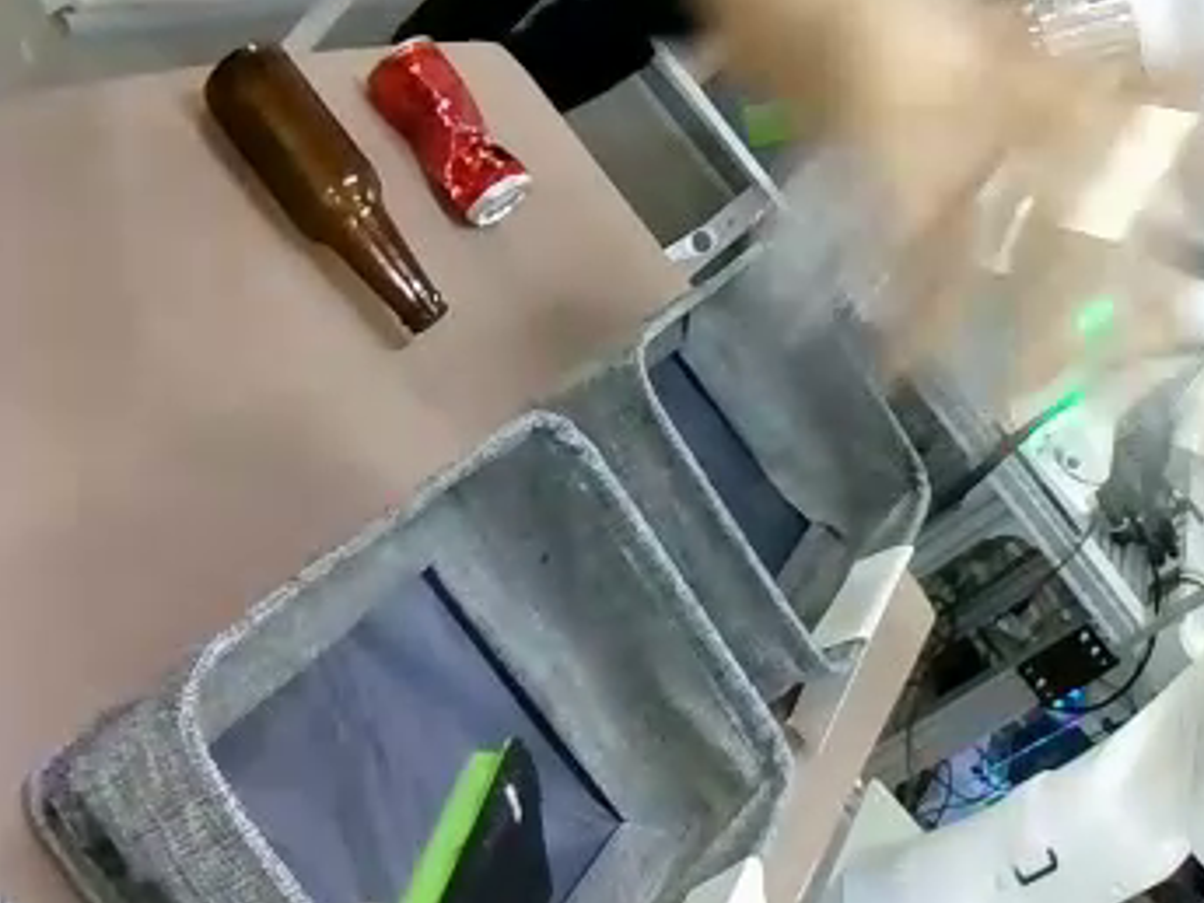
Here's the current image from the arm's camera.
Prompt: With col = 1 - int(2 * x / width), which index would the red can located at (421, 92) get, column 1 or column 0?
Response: column 1

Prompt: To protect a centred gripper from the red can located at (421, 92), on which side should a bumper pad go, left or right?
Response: left

